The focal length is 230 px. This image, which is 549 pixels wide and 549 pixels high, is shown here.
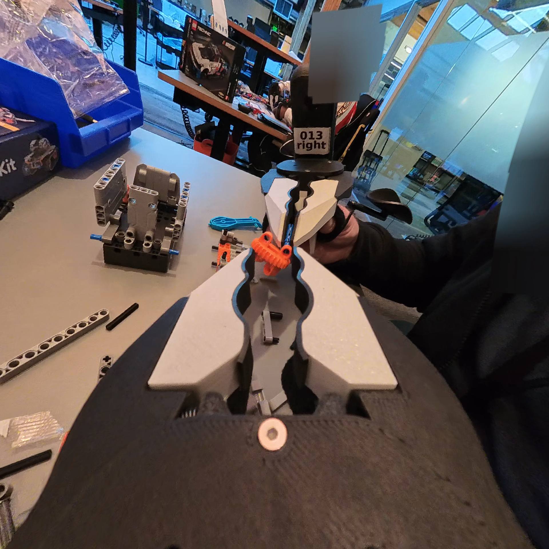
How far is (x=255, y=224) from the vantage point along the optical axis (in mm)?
384

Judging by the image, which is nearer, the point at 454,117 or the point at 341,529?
the point at 341,529

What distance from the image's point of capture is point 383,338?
76 mm

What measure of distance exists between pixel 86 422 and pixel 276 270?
0.115 meters

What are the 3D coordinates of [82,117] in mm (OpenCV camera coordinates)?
(-332, -270, 398)

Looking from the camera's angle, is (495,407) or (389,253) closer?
(495,407)

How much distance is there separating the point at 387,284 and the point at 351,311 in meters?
0.299

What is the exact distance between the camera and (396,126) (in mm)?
3193

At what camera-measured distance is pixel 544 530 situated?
16.5cm

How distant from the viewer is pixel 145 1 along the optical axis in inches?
147.59

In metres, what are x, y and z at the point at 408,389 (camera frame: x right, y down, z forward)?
(0.036, 0.031, 0.062)

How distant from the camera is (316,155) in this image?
0.268 m

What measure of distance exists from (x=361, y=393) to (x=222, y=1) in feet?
7.829

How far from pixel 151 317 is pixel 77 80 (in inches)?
15.12

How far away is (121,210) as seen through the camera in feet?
0.900

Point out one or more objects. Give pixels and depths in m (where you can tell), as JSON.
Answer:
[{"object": "blue pin", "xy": [288, 230], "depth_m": 0.169}, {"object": "black axle", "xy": [121, 316], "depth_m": 0.197}, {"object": "grey table", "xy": [59, 282], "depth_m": 0.201}, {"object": "long grey beam", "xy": [50, 341], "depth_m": 0.166}, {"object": "blue bin", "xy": [89, 119]}]

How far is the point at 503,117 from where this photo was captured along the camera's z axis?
2010 mm

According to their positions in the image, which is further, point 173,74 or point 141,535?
point 173,74
